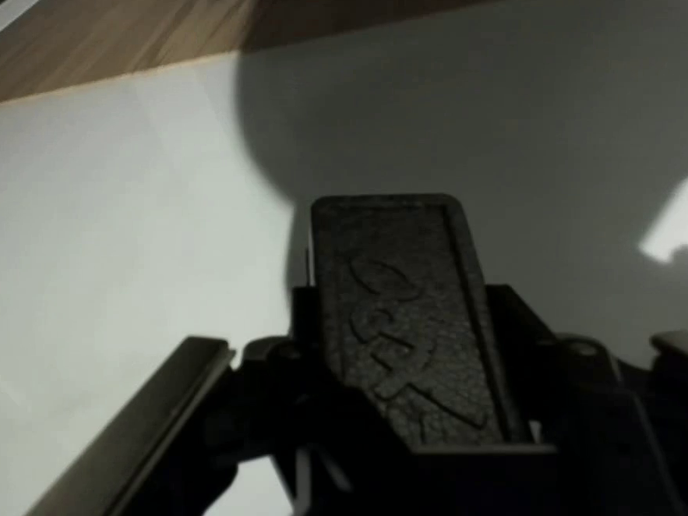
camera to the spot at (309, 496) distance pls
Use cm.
10.2 centimeters

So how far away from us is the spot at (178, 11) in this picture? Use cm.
57.0 centimeters

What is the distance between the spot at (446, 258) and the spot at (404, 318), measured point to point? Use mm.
26 millimeters

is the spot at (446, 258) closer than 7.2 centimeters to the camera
no

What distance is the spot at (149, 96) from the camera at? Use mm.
472 millimeters

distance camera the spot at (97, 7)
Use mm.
651 millimeters

